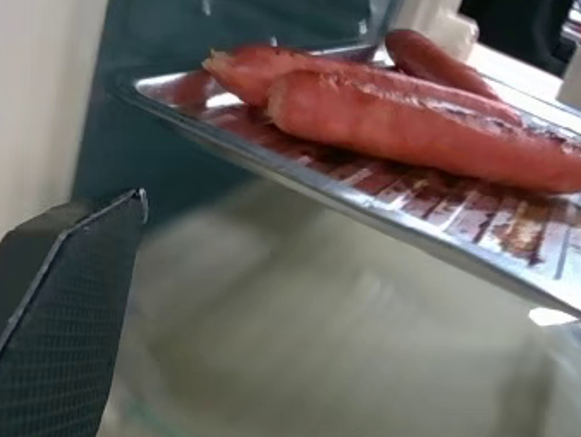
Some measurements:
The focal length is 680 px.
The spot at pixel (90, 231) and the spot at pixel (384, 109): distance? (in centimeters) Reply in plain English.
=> The distance is about 13.3 centimeters.
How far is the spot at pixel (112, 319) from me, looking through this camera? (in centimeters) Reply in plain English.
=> The spot at pixel (112, 319) sits about 9.0 centimeters away.
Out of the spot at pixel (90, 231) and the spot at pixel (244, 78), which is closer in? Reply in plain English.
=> The spot at pixel (90, 231) is the nearer one.
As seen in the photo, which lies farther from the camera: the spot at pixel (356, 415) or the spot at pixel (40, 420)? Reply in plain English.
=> The spot at pixel (356, 415) sits farther back.
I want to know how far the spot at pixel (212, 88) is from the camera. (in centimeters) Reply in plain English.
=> It's about 22.1 centimeters away.
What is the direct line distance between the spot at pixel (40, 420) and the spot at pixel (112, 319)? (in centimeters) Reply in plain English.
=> I get 2.2 centimeters.
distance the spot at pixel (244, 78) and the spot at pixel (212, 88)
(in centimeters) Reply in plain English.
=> My estimate is 1.9 centimeters.
